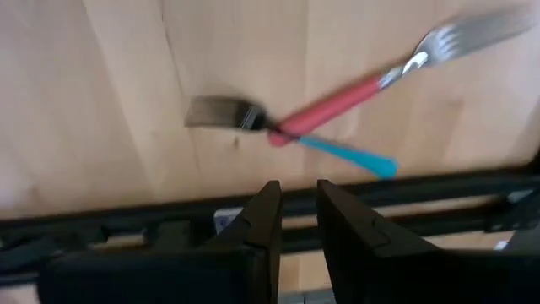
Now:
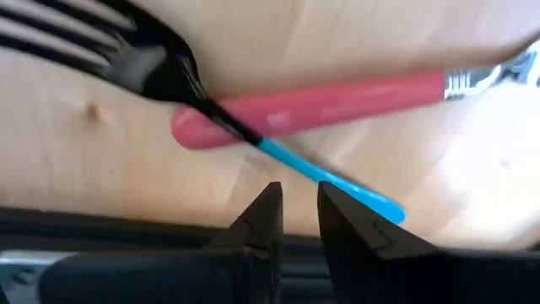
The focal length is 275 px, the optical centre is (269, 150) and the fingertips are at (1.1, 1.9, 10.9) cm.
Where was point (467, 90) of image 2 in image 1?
[393, 80]
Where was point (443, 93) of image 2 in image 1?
[381, 87]
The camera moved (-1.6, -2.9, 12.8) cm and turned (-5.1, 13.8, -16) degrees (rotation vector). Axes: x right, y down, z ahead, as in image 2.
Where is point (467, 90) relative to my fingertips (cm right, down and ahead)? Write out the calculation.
In image 1: (393, 80)
Lens distortion: small
Without the rotation = (393, 80) rotated by (5.1, -13.8, 16) degrees = (339, 87)
Parallax in x = 339 − 467 = -128 px
Pixels from centre = 339 − 269 = 70 px
Depth = (focal length × move right − pixels from centre × move ahead) / parallax = (275 × (-1.6) − 70 × 12.8) / (-128) = (-440 − 896) / (-128) = -1336 / (-128) = 10.4 cm
Right of the camera = (x − centre x) × depth / focal length = (467 − 269) × 10.4 / 275 = 7.5 cm
Down from the camera = (y − centre y) × depth / focal length = (90 − 150) × 10.4 / 275 = -2.3 cm
From the fingertips = (right, down, depth) − fingertips = (7.5, -2.3, 10.4) − (1.1, 1.9, 10.9) = (6.4, -4.2, -0.5) cm
Between the fingers? no
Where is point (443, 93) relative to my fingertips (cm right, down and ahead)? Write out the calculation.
In image 1: (381, 87)
Lens distortion: small
Without the rotation = (381, 87) rotated by (5.1, -13.8, 16) degrees = (327, 89)
Parallax in x = 327 − 443 = -116 px
Pixels from centre = 327 − 269 = 58 px
Depth = (focal length × move right − pixels from centre × move ahead) / parallax = (275 × (-1.6) − 58 × 12.8) / (-116) = (-440 − 742.4) / (-116) = -1182.4 / (-116) = 10.2 cm
Right of the camera = (x − centre x) × depth / focal length = (443 − 269) × 10.2 / 275 = 6.5 cm
Down from the camera = (y − centre y) × depth / focal length = (93 − 150) × 10.2 / 275 = -2.1 cm
From the fingertips = (right, down, depth) − fingertips = (6.5, -2.1, 10.2) − (1.1, 1.9, 10.9) = (5.4, -4.0, -0.7) cm
Between the fingers? no
